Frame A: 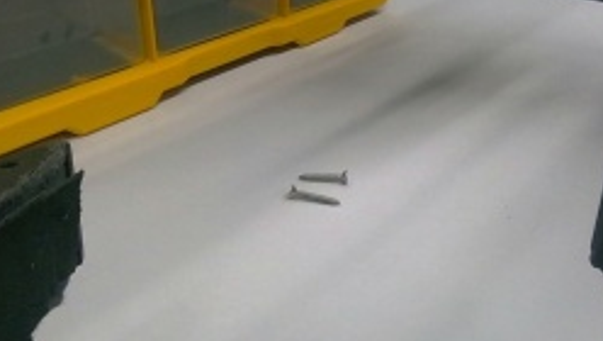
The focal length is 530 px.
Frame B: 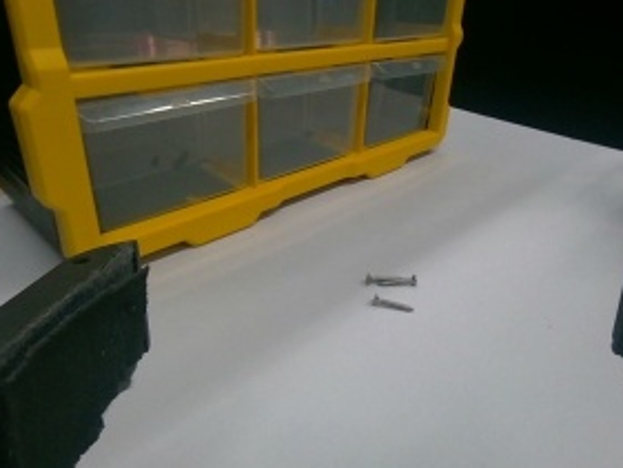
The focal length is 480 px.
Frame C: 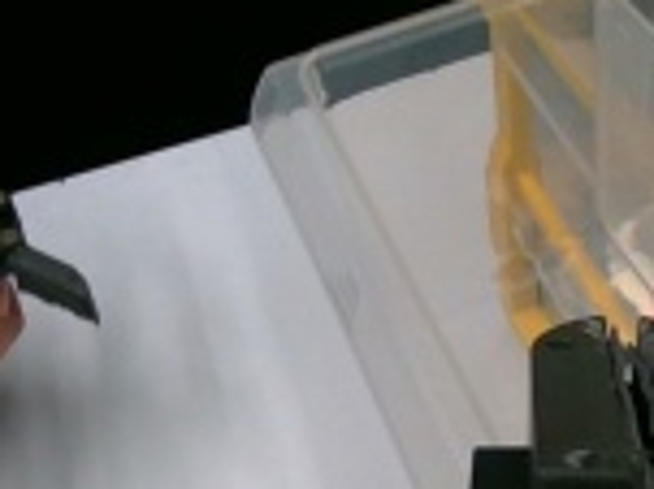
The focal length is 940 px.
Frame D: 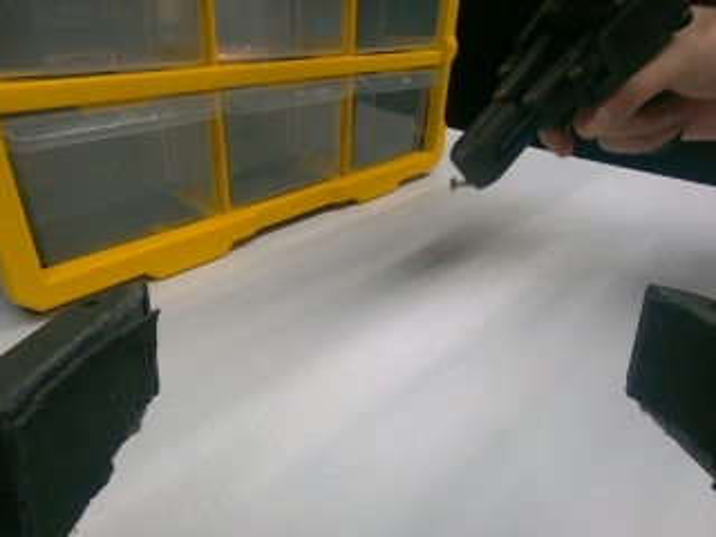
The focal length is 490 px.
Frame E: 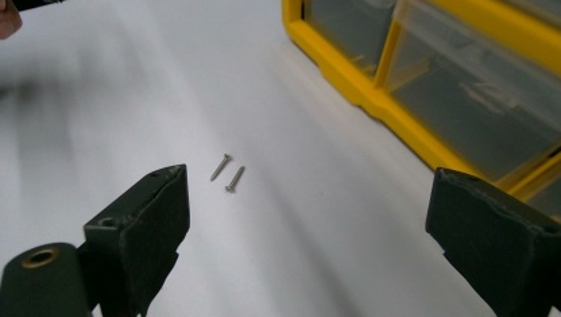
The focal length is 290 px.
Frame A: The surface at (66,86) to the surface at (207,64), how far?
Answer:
About 95 millimeters apart.
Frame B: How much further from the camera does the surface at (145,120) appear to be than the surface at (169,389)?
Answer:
That's about 47 millimeters.
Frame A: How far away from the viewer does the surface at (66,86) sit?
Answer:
Approximately 288 millimeters.
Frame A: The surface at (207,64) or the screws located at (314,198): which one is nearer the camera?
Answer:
The screws located at (314,198) is closer.
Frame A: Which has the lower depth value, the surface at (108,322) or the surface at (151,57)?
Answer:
Going with the surface at (108,322).
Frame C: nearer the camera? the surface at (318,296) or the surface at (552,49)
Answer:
Pretty sure it's the surface at (552,49).
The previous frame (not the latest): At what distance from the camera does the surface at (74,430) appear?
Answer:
66 millimeters, roughly.
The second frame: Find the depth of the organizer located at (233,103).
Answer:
It's roughly 311 millimeters from the lens.
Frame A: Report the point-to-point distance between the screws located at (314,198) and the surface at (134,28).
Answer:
Looks like 151 millimeters.
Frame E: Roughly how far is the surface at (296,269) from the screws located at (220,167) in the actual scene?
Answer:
Approximately 98 millimeters.
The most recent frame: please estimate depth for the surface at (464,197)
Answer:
That's 80 millimeters.
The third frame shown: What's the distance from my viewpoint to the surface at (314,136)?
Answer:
184 millimeters.
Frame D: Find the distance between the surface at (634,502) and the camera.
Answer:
I'd say 184 millimeters.
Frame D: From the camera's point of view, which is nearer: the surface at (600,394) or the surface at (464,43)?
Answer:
Going with the surface at (600,394).
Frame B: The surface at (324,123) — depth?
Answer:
The depth is 395 millimeters.
